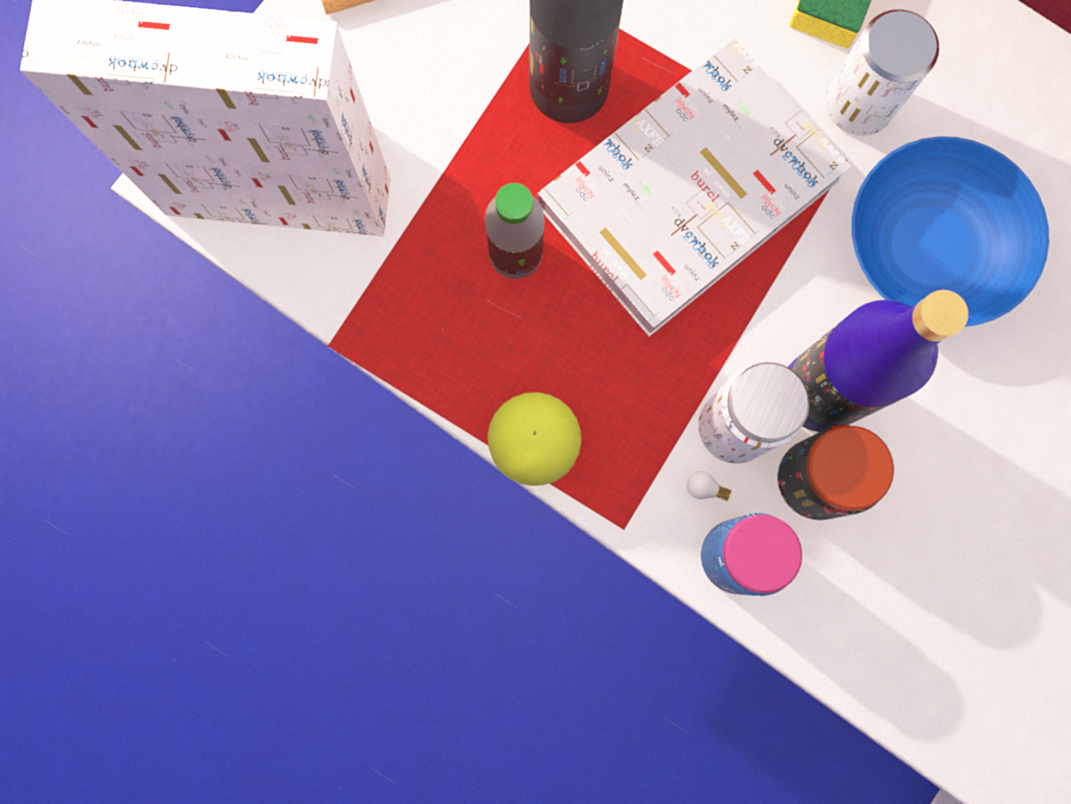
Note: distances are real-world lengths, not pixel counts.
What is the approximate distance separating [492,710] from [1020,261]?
1.09 metres

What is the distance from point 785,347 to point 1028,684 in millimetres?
361

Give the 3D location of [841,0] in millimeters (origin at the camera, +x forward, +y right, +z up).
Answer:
(1027, 283, 372)

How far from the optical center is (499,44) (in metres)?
1.06

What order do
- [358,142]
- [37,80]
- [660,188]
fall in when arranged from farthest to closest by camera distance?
[660,188]
[358,142]
[37,80]

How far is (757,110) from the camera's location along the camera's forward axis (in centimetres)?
101.1

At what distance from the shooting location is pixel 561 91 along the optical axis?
979mm

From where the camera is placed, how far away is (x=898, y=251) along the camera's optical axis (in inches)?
40.35

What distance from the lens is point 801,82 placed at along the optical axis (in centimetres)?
105.5

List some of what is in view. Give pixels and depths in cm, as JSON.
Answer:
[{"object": "bowl", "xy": [950, 226], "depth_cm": 102.9}, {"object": "box", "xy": [216, 110], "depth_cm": 76.9}]

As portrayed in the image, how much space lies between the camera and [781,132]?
1008 mm

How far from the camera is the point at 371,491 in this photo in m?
1.79

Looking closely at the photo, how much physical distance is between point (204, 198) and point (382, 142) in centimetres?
17.6

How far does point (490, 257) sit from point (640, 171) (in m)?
0.16

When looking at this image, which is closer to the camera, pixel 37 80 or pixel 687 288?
pixel 37 80

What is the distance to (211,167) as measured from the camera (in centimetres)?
88.6

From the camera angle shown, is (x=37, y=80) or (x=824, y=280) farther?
(x=824, y=280)

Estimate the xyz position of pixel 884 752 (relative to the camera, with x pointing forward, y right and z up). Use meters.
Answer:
(1.735, 0.547, -0.549)
